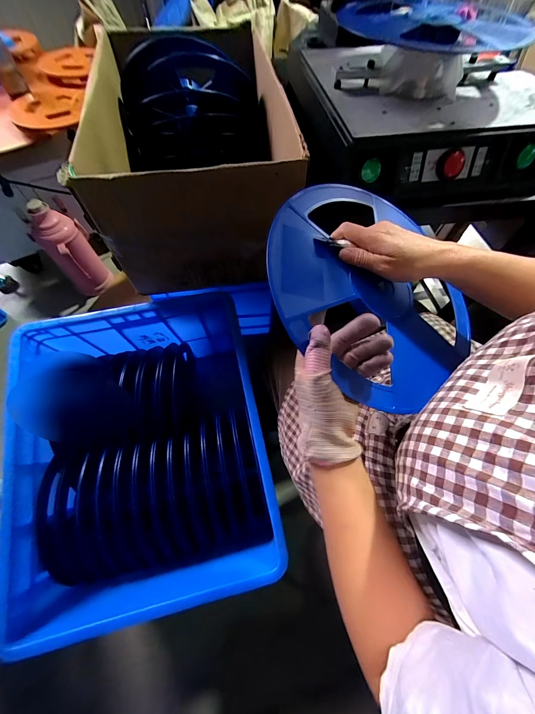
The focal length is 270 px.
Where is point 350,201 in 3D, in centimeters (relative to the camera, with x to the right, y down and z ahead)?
(11.7, -22.1, 37.9)

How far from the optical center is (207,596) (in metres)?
0.455

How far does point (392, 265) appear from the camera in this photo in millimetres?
310

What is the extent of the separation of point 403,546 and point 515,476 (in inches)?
8.17

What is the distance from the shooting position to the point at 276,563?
471mm

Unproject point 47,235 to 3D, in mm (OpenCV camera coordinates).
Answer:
(-808, -448, 981)

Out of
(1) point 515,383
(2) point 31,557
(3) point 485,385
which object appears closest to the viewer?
(1) point 515,383

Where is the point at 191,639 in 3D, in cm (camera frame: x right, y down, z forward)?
(-20.4, 75.8, 71.6)

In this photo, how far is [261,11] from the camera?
125.3cm

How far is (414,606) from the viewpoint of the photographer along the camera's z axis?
0.759 ft

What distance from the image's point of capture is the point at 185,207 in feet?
1.469

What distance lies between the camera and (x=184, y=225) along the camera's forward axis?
477 millimetres

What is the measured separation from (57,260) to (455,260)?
1335mm

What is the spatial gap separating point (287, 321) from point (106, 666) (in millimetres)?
977

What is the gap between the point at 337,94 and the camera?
19.19 inches

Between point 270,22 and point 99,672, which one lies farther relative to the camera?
point 270,22

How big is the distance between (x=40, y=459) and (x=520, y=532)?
0.764m

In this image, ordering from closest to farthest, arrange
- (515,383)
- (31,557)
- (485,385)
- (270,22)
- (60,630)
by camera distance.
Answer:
(515,383)
(485,385)
(60,630)
(31,557)
(270,22)

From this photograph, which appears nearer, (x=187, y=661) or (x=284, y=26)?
(x=187, y=661)

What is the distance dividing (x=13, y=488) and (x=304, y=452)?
1.950 ft

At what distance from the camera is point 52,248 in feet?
3.326

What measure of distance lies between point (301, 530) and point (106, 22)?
2377mm

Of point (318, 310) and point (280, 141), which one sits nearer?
point (318, 310)
